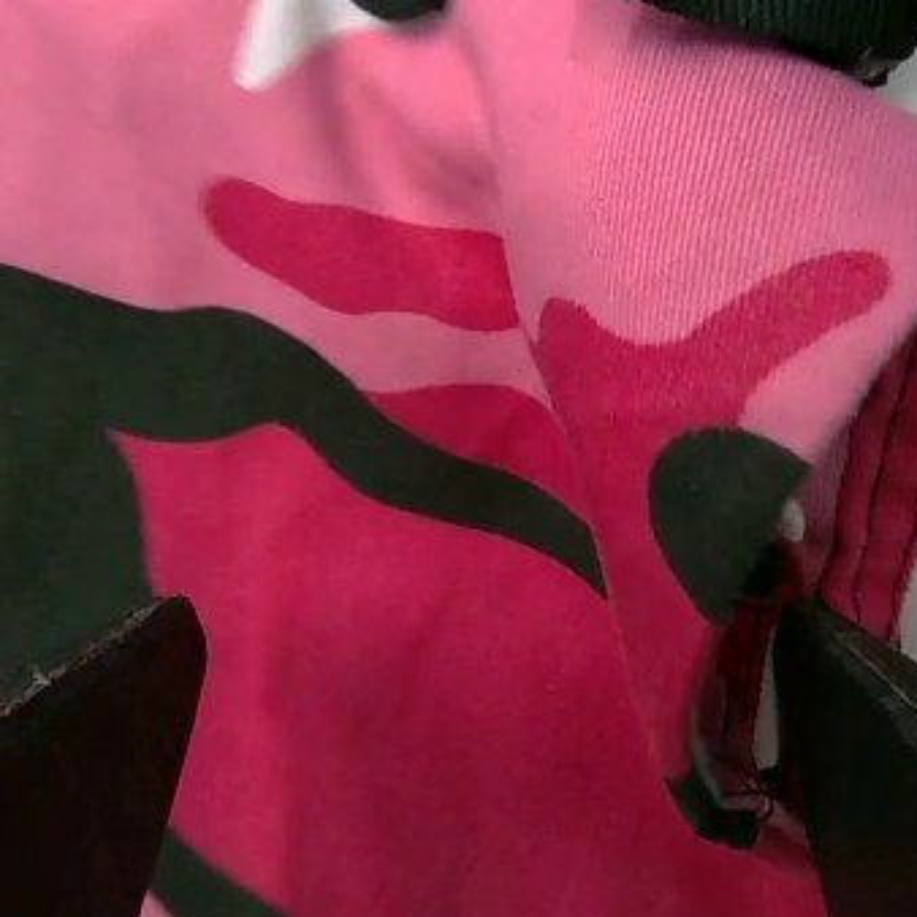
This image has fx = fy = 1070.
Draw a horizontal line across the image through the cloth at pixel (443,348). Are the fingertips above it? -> no
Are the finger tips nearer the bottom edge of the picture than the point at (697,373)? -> yes
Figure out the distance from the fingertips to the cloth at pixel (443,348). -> about 5.1 centimeters
